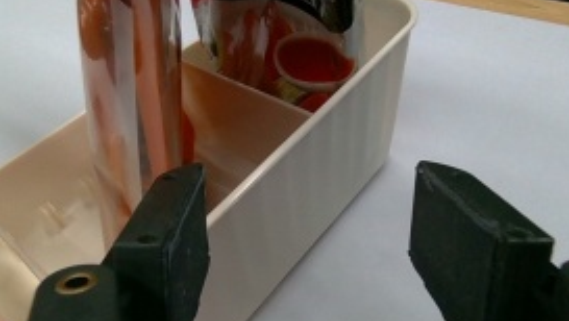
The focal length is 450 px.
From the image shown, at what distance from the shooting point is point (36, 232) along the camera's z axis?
0.243 meters

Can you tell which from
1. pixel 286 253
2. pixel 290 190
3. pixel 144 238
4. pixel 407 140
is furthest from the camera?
pixel 407 140

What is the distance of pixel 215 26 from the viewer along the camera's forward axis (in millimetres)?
251

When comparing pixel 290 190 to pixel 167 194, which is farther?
pixel 290 190

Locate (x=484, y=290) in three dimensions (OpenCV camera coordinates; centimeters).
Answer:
(3.2, 2.1, 7.3)

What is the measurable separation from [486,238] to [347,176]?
0.481ft

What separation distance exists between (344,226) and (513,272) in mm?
173

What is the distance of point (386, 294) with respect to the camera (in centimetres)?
21.2

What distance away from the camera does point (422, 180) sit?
0.316ft

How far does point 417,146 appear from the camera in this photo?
0.914 feet

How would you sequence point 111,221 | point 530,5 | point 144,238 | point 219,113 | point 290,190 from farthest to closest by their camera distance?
1. point 530,5
2. point 219,113
3. point 290,190
4. point 111,221
5. point 144,238

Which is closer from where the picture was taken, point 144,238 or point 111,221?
point 144,238

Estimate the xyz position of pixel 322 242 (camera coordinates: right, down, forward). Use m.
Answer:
(0.019, 0.043, 0.235)

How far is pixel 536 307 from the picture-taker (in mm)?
70

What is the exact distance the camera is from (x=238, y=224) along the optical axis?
15.2 centimetres

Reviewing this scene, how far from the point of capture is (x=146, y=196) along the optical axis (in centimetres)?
8.5

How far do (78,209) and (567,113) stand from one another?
30.3 centimetres

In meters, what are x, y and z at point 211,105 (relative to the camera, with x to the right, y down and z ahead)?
(-0.042, -0.031, 0.258)

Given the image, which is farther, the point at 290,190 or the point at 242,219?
the point at 290,190

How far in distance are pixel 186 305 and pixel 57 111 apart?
31.8cm

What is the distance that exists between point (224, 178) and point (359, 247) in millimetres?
89

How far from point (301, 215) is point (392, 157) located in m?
0.100

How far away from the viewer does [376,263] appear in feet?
0.736
